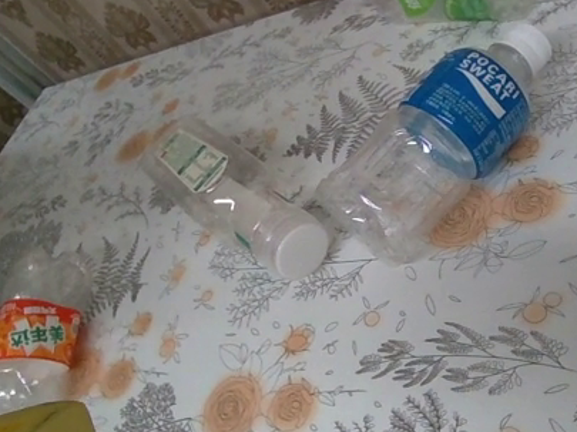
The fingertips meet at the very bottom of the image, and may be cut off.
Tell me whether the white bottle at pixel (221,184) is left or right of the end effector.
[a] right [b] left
b
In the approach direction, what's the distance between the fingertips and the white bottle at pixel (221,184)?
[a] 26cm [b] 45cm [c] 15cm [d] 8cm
a
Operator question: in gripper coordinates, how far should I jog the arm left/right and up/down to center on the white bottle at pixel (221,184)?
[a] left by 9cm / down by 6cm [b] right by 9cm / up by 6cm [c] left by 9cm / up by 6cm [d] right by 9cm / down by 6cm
a
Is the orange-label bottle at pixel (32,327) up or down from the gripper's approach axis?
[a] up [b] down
b
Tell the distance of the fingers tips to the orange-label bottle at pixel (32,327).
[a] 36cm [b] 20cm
a
